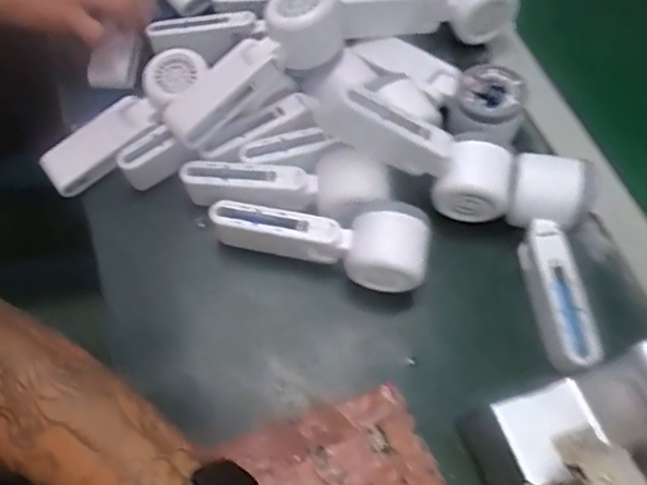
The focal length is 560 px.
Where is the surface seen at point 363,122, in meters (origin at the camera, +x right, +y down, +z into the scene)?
(0.030, -0.095, 0.452)

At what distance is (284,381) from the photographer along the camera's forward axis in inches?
16.64

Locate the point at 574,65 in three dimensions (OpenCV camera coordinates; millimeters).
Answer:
(420, -300, 1007)

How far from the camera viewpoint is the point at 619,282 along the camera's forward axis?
0.487 meters

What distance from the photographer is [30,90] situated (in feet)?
1.989

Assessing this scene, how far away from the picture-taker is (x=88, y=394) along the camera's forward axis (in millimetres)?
299

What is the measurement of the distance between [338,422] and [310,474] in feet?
0.122

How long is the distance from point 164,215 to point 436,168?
225 mm

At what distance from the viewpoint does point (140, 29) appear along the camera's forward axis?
1.643 feet

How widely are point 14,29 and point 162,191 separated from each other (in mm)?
203

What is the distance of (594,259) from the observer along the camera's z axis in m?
0.481

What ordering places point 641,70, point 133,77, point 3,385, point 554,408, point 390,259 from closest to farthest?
point 3,385 < point 554,408 < point 390,259 < point 133,77 < point 641,70

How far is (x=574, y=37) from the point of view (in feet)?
3.198

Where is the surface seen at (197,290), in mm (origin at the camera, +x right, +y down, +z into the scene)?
(-103, 39, 447)

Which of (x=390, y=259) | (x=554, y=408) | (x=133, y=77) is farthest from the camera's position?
(x=133, y=77)

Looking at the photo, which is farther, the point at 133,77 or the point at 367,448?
the point at 133,77

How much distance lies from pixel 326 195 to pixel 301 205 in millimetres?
21

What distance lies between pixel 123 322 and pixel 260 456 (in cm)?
15.5

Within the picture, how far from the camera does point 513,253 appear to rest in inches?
18.07

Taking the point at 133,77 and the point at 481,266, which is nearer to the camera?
the point at 481,266

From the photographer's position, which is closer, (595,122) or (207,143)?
(207,143)

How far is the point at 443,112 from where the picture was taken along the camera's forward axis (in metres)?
0.505

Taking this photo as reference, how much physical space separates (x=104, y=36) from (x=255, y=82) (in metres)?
0.157
